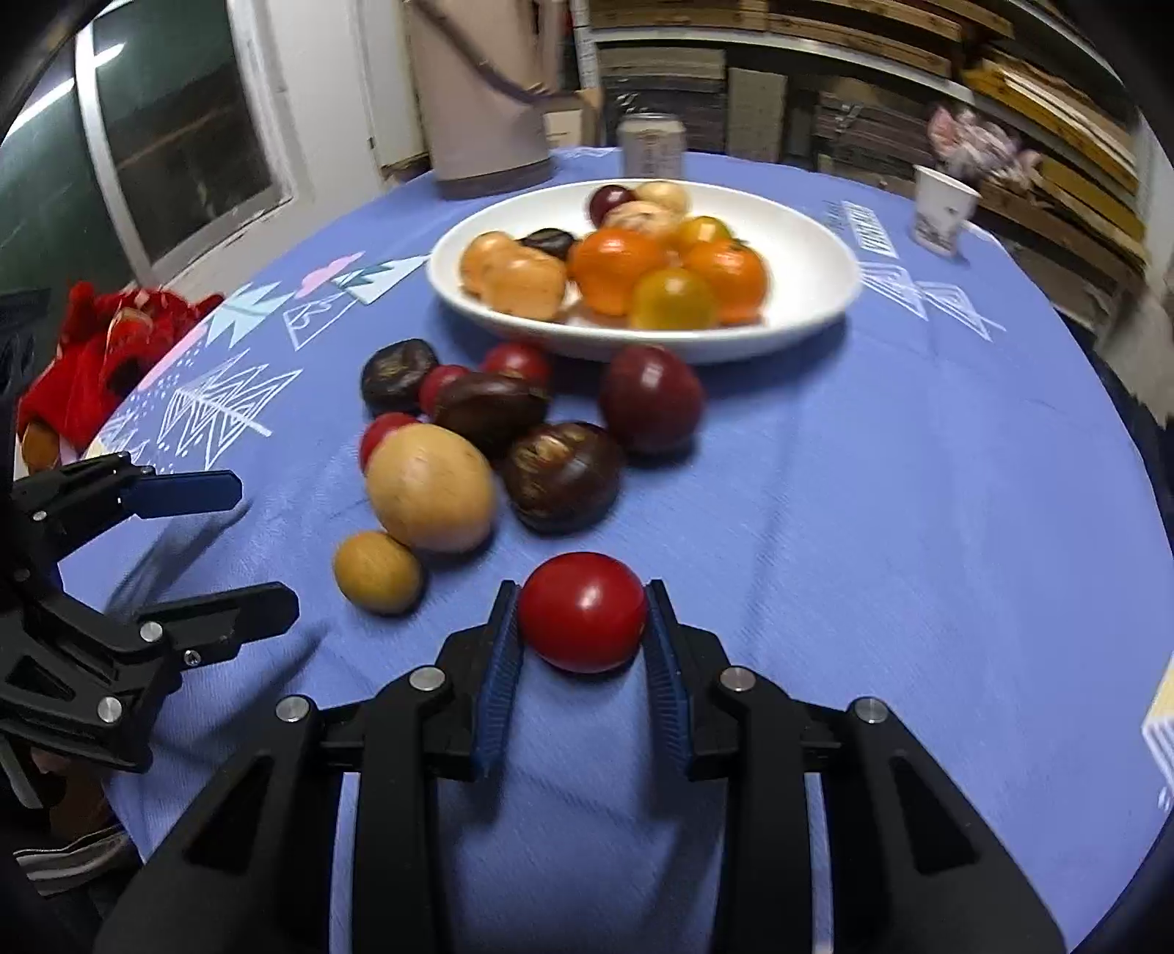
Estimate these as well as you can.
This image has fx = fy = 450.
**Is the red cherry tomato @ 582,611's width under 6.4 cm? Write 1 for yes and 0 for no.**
1

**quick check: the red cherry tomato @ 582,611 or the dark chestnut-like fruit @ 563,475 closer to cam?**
That would be the red cherry tomato.

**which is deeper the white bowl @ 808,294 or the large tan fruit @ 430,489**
My answer is the white bowl.

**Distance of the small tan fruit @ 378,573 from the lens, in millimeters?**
Its depth is about 122 mm.

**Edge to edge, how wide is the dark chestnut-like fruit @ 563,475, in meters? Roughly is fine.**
Best guess: 0.04 m.

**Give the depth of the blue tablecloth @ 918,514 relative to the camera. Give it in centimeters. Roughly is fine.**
Somewhere near 14 cm.

